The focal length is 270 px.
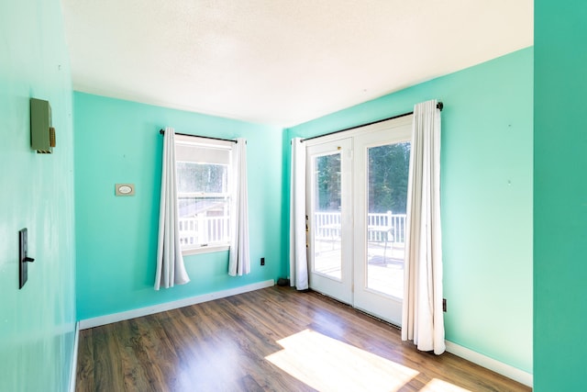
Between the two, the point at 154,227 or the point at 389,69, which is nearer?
the point at 389,69

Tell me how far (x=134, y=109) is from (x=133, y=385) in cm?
268

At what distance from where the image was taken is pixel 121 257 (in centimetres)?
298

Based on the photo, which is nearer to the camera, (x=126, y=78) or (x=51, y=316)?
(x=51, y=316)

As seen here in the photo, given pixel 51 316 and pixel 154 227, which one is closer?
pixel 51 316

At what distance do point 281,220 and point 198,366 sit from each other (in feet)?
7.75

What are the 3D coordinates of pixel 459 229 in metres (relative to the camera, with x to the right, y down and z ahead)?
(1.44, 0.28, 2.32)

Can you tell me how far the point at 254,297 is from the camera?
3648 millimetres

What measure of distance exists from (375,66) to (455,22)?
0.66 m

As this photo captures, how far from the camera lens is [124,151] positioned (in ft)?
9.84

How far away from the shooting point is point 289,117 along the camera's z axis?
377 centimetres

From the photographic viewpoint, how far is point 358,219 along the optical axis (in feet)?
10.5

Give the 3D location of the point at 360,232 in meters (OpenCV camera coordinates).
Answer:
(0.80, 0.43, 3.18)

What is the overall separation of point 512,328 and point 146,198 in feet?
12.1

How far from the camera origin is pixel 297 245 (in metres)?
3.87

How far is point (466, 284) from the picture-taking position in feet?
7.50

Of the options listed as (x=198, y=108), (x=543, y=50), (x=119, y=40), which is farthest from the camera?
(x=198, y=108)

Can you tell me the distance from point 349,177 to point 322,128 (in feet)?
2.85

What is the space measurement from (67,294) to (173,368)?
3.32 feet

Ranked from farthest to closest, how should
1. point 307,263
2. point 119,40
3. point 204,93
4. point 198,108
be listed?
1. point 307,263
2. point 198,108
3. point 204,93
4. point 119,40

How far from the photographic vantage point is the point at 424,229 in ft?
7.77

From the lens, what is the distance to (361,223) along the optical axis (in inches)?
125

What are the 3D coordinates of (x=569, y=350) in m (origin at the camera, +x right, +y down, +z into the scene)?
(0.72, 0.40, 0.70)
